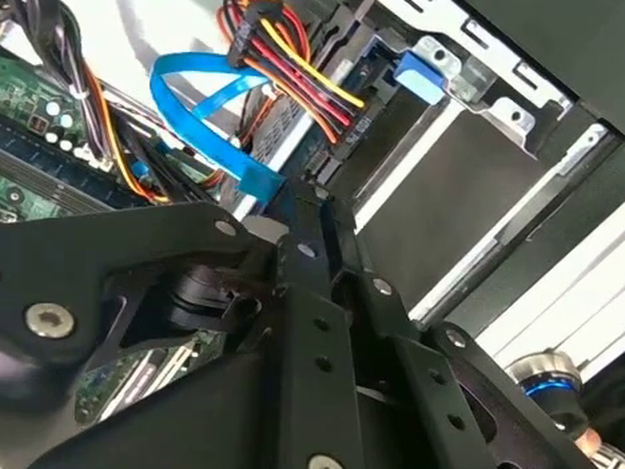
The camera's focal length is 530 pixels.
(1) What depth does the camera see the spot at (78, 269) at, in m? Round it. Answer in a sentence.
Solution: The distance from the camera to the spot at (78, 269) is 0.08 m.
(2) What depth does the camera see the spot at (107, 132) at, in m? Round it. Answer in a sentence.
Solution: The distance from the camera to the spot at (107, 132) is 0.26 m.
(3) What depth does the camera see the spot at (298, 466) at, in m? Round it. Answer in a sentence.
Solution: The distance from the camera to the spot at (298, 466) is 0.06 m.
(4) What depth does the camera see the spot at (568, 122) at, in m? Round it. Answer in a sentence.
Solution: The distance from the camera to the spot at (568, 122) is 0.18 m.
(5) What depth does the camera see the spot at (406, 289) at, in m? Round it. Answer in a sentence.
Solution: The distance from the camera to the spot at (406, 289) is 0.24 m.
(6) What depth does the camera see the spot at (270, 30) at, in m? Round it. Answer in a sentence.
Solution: The distance from the camera to the spot at (270, 30) is 0.17 m.
